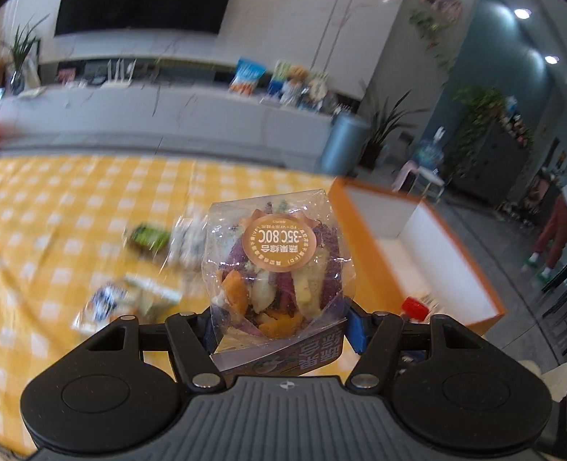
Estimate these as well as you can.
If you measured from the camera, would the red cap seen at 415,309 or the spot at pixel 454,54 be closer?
the red cap seen at 415,309
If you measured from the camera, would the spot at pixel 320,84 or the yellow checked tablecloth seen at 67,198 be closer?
the yellow checked tablecloth seen at 67,198
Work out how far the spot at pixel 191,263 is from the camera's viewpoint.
31.7cm
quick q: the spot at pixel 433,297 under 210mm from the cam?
no
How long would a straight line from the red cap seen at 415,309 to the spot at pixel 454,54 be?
260.3cm
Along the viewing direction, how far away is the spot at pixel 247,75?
158.8cm
